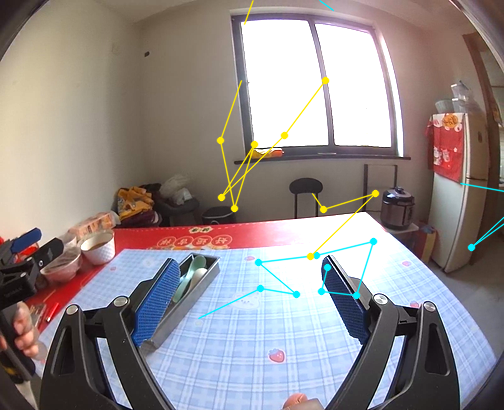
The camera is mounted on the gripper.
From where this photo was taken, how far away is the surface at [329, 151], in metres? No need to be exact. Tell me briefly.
Depth: 1.46 m.
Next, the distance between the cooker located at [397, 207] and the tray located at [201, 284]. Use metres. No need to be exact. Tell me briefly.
About 1.32 m, straight-line.
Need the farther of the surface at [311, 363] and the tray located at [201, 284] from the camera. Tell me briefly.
That would be the tray located at [201, 284].
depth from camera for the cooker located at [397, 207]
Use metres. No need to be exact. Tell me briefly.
I'd say 1.06 m.
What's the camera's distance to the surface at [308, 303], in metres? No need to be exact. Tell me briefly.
Maybe 0.35 m.
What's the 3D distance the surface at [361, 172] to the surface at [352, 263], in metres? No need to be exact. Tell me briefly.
The distance is about 1.23 m.
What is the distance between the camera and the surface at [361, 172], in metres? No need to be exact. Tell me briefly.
It's about 1.38 m away.
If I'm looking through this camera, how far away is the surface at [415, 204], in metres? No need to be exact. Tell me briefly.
1.36 m or so.
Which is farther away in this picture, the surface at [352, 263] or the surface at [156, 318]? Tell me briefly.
Looks like the surface at [352, 263].
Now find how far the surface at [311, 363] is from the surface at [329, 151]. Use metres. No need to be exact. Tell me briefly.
It comes to 1.54 m.
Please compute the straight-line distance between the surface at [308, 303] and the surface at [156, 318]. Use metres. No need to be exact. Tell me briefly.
~0.35 m
